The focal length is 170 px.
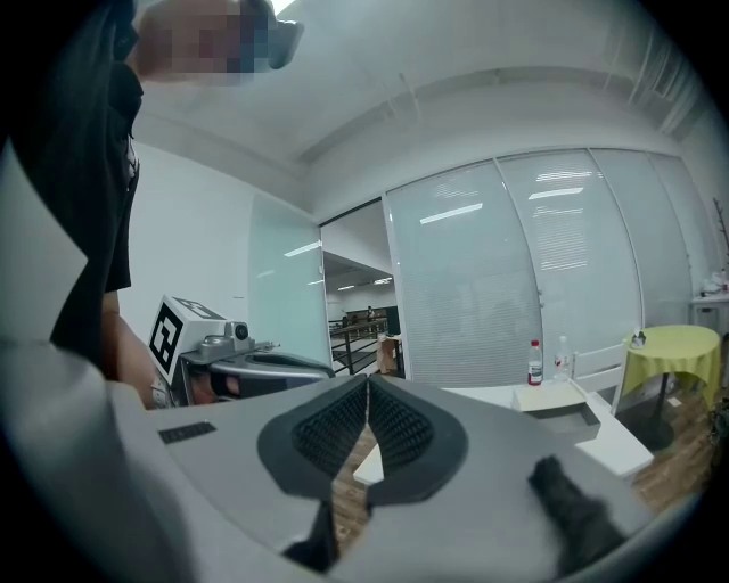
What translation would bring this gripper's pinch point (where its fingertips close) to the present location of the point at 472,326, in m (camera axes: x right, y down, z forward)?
(0.826, 0.217, 1.109)

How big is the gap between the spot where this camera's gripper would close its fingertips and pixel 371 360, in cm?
340.3

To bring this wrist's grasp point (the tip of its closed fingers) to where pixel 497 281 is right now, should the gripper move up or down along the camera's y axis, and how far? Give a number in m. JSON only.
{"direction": "up", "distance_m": 0.129}

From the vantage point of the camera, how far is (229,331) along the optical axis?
157 millimetres

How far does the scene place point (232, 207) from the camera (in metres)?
1.159

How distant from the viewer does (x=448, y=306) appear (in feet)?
4.320

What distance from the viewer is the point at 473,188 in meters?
1.215

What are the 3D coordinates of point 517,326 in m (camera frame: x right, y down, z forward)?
(1.126, 0.259, 1.037)

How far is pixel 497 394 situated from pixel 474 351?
2.102 feet

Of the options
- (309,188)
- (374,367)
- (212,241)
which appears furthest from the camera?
(374,367)

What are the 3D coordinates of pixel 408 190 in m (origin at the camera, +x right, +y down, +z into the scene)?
(0.397, -0.985, 1.511)

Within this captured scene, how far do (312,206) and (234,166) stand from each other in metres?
1.086

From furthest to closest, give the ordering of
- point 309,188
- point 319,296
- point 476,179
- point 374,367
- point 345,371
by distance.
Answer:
point 374,367, point 345,371, point 309,188, point 319,296, point 476,179

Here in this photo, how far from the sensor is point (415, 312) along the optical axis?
1452 millimetres

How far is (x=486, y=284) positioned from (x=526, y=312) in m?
0.379

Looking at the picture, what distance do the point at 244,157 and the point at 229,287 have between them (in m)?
1.526

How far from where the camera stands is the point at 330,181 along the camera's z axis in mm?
2015

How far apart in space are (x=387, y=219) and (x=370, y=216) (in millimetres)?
632

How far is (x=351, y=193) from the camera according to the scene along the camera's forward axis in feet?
6.036

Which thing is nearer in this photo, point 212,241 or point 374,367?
point 212,241

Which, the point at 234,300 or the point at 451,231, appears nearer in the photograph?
the point at 234,300

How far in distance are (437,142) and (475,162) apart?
0.465 m

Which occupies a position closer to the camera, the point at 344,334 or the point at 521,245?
the point at 521,245

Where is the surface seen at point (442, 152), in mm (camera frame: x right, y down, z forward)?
(734, -1372, 1333)

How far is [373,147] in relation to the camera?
67.61 inches

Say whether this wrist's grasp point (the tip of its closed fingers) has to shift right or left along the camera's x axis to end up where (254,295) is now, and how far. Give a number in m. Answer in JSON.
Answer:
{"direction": "left", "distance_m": 0.927}

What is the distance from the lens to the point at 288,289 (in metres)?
1.584
